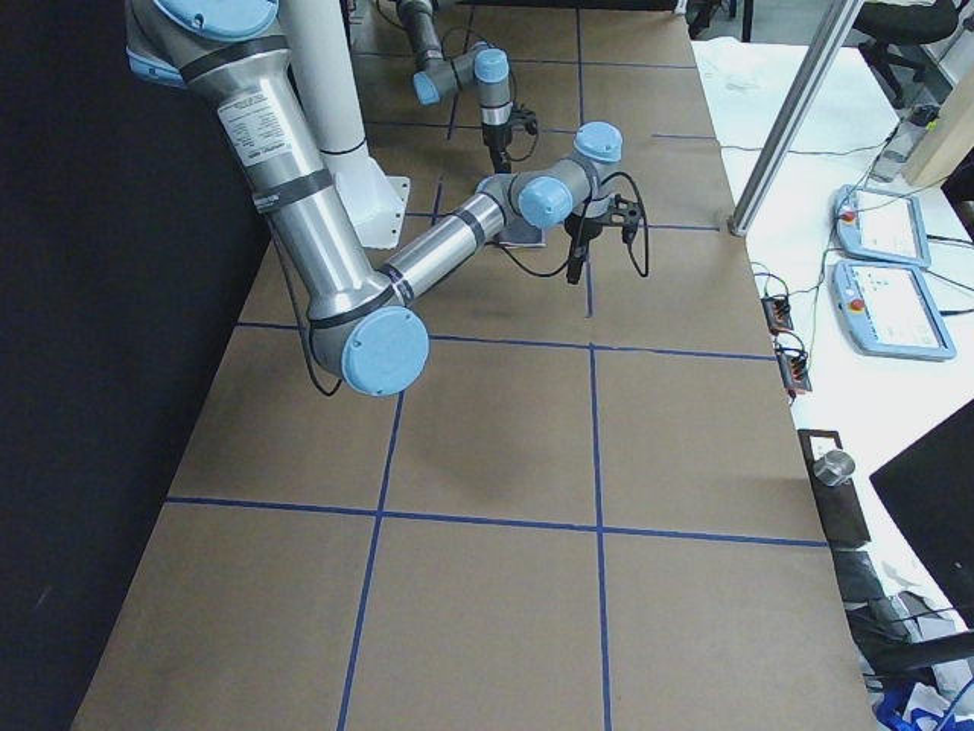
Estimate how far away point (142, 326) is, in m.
1.065
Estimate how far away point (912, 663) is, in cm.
94.4
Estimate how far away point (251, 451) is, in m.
1.094
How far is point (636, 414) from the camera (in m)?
1.139
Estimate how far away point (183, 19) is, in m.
0.517
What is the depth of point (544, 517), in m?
1.016
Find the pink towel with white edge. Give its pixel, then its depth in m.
(516, 224), 0.971 m
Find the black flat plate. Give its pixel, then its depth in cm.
(840, 509), 106.4 cm
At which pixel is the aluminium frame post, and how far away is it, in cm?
(834, 25), 102.0 cm
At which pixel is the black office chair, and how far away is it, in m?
(894, 25), 2.982 m
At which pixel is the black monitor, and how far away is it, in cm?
(929, 488), 88.3 cm
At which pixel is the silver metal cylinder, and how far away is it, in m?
(834, 466), 1.091 m
